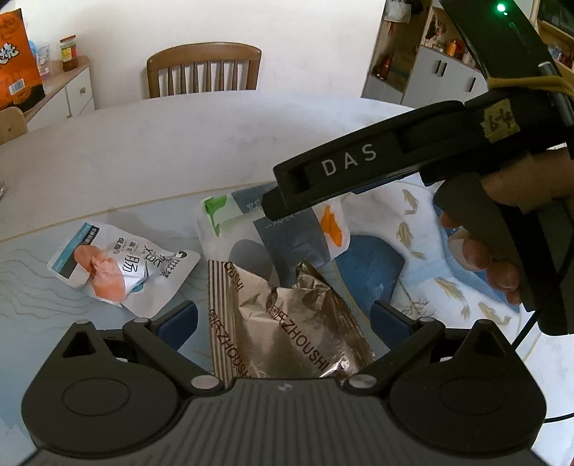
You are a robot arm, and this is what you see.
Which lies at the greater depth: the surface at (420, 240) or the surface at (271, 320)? the surface at (420, 240)
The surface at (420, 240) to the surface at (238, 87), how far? 41.3 inches
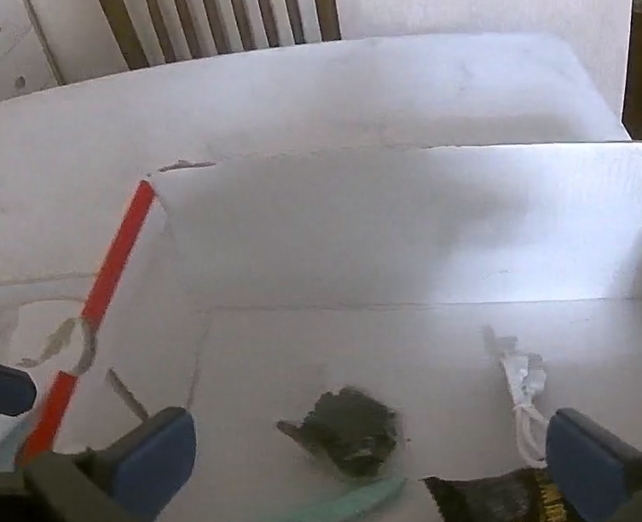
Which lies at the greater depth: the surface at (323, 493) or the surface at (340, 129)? the surface at (340, 129)
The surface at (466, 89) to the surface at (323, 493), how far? 14.1 inches
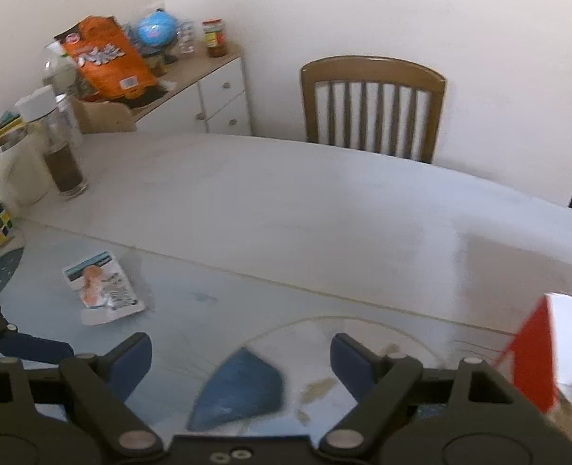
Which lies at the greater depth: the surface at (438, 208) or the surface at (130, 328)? the surface at (438, 208)
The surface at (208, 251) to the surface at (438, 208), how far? 12.4 inches
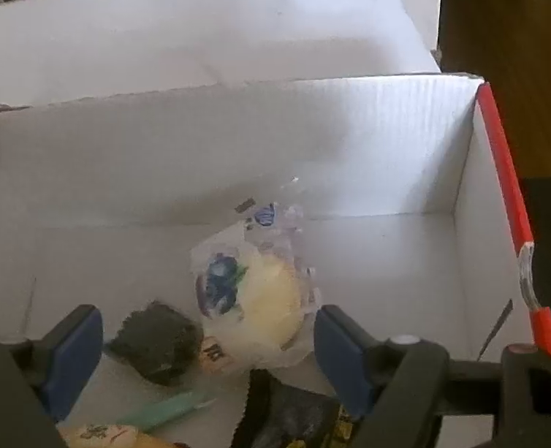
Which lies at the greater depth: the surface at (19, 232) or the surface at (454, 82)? the surface at (19, 232)
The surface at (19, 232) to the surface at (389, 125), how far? 9.2 inches
